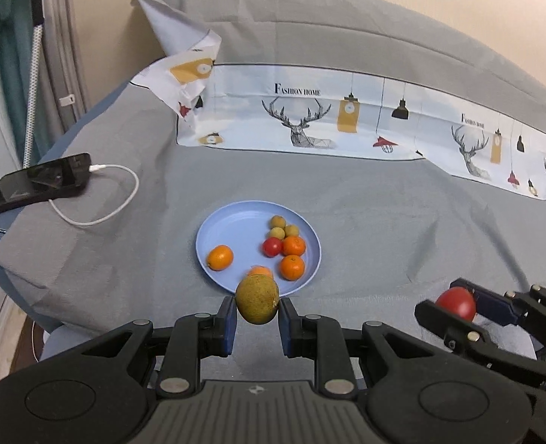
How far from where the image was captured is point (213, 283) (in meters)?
0.391

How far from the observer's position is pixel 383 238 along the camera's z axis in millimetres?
499

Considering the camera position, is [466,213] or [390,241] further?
[466,213]

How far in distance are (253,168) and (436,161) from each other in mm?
566

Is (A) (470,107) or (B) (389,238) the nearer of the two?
(B) (389,238)

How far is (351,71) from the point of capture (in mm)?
665

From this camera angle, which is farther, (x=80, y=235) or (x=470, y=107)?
(x=470, y=107)

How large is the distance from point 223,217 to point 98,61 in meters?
0.835

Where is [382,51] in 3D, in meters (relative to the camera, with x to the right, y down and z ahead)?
(0.306, -0.470, 0.628)

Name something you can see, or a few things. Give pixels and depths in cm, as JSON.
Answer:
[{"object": "small yellow-green fruit", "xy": [257, 299], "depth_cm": 13.2}, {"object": "grey bedsheet", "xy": [380, 225], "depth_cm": 52.4}, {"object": "deer-print cloth", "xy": [305, 120], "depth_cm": 74.9}, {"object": "blue plate", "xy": [225, 218], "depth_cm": 47.3}, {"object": "phone", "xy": [41, 182], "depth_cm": 26.2}]

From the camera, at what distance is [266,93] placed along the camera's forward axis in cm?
69.9

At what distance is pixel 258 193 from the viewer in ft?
1.797

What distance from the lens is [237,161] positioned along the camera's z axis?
618mm

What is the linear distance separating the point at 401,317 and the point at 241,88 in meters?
0.647

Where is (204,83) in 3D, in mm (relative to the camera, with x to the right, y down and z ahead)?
(-172, -361, 651)

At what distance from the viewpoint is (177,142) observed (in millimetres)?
604

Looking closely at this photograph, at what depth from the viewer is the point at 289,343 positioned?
9.7cm

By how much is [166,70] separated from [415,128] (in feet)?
2.345
